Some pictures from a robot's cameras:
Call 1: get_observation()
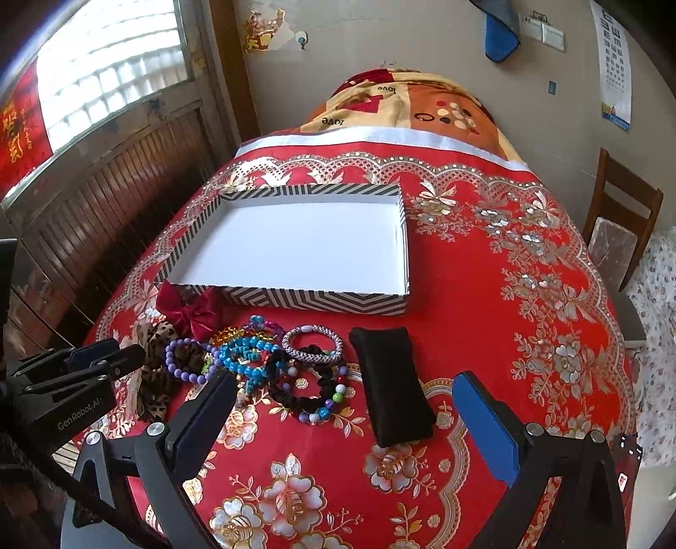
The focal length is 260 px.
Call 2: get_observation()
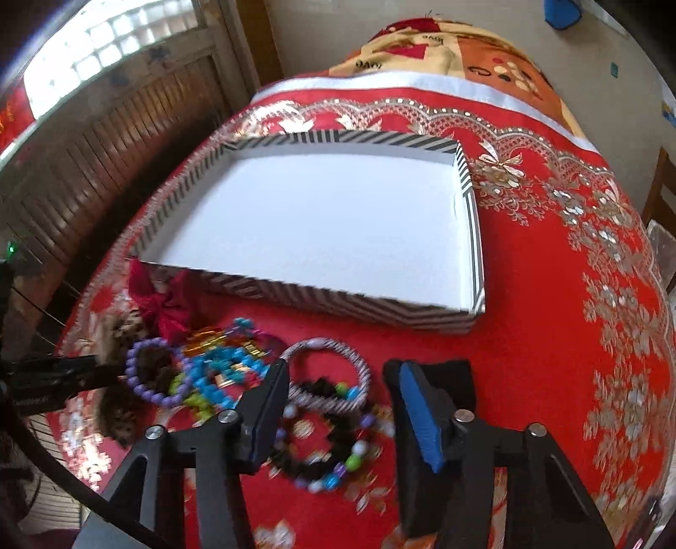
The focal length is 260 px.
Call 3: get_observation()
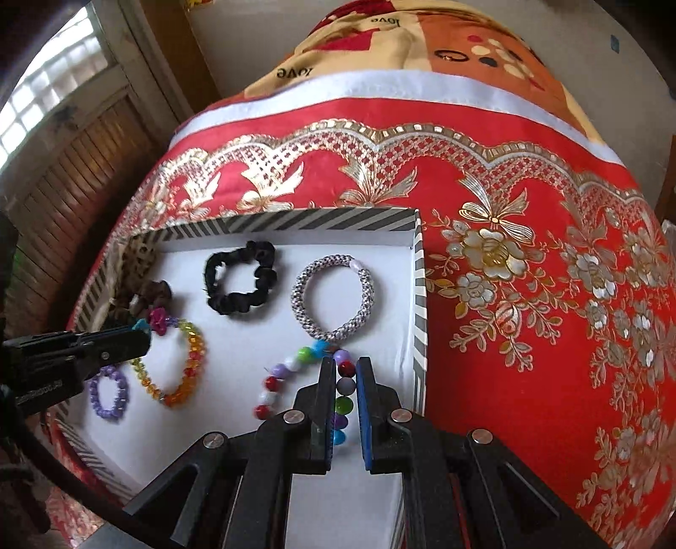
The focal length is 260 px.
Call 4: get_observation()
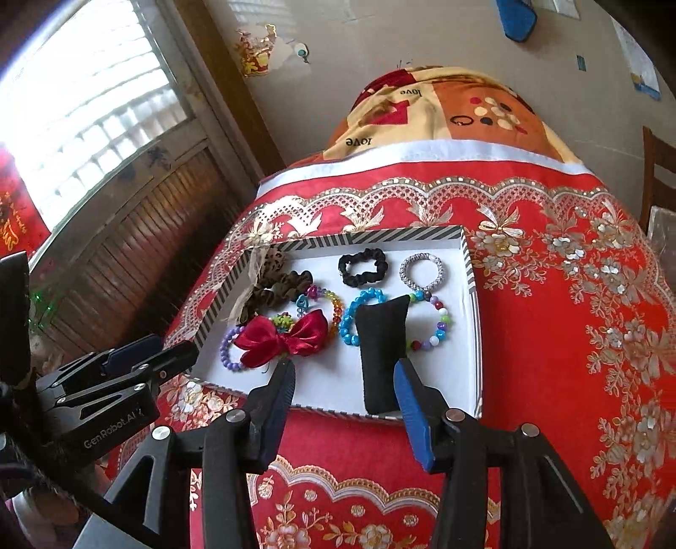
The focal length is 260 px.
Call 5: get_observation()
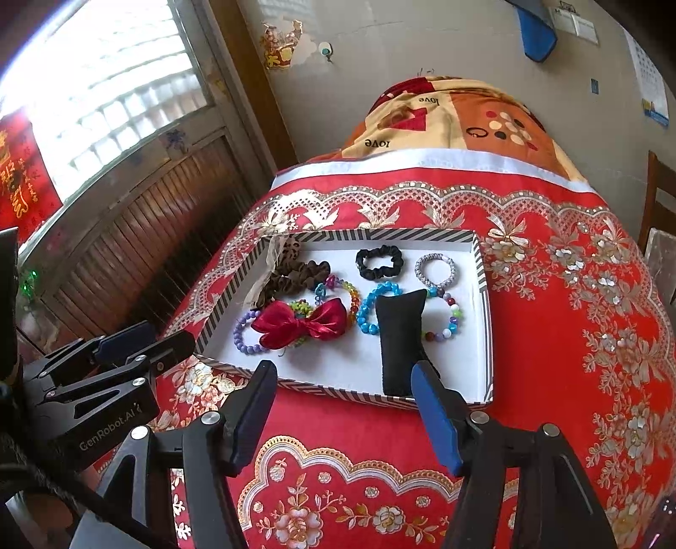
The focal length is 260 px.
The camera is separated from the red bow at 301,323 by 0.277 m.
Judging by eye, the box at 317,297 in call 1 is 0.262 m from the camera.
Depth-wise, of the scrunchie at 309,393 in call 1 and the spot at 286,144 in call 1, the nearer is the scrunchie at 309,393 in call 1.
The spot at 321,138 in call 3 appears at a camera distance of 0.223 m.
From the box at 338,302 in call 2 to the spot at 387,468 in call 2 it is 0.110 m.
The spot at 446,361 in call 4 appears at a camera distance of 0.226 m.
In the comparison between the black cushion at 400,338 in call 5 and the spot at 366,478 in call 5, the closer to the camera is the spot at 366,478 in call 5.
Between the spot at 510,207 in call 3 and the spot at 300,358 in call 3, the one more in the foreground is the spot at 300,358 in call 3.
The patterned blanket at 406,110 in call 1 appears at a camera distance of 0.506 m.
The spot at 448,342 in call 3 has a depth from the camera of 0.146 m.
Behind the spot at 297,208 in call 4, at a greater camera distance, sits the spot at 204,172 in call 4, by 0.121 m.
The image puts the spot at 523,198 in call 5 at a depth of 0.335 m.
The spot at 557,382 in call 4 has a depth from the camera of 0.171 m.
